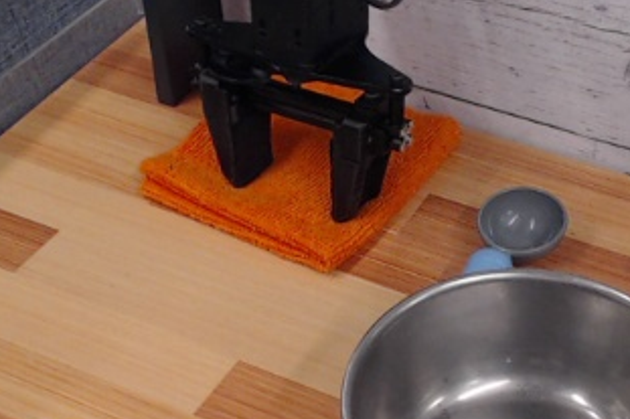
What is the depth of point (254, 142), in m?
0.53
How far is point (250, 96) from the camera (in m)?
0.51
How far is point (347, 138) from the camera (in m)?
0.49
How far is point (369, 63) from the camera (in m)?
0.49
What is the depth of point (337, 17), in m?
0.48
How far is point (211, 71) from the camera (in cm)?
51.2
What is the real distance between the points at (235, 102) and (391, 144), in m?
0.07
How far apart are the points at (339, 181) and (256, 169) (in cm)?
5.8
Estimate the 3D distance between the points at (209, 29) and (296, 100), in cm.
4.8
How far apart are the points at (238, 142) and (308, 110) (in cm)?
4.1
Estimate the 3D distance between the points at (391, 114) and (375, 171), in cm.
4.3
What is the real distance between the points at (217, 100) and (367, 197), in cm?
7.4
